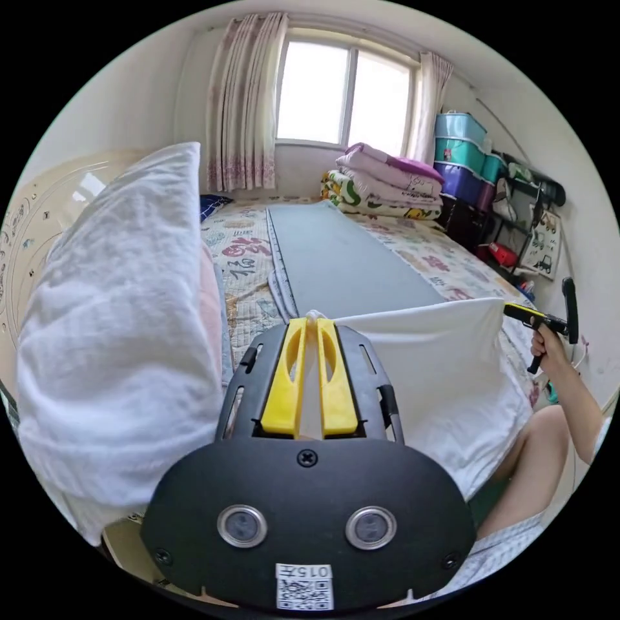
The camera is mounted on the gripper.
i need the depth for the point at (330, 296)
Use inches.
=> 18.6in.
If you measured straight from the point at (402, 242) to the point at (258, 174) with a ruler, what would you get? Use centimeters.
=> 143.2cm.
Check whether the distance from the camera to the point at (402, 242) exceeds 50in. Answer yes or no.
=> No.
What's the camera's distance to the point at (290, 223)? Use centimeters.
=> 92.4cm.
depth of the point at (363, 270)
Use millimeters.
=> 588mm.
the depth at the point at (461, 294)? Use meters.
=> 0.586m.
